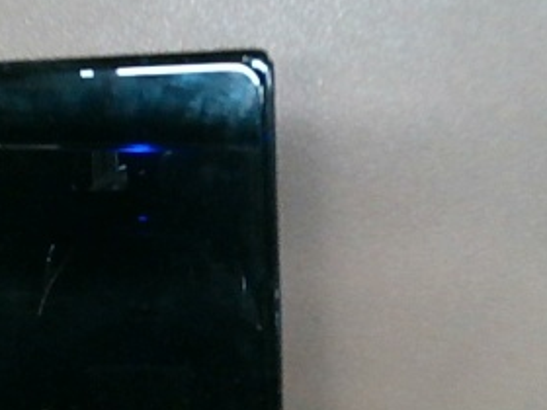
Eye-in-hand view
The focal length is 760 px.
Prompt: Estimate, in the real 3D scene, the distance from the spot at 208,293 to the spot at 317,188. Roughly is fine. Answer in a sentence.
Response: It's about 4 cm.

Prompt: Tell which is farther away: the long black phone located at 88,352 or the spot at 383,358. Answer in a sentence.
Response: My answer is the spot at 383,358.

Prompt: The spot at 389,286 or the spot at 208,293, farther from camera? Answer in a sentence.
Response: The spot at 389,286 sits farther back.

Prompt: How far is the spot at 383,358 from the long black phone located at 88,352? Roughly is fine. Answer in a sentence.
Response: My estimate is 6 cm.

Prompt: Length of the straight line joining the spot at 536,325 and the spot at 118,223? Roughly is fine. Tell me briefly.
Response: Around 9 cm, point to point.

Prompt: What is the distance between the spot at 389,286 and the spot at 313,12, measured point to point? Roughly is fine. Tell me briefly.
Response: Somewhere around 6 cm.

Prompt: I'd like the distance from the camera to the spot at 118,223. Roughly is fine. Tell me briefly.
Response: About 13 cm from the camera.

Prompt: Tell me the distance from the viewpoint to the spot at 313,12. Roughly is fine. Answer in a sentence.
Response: It's 15 cm away.

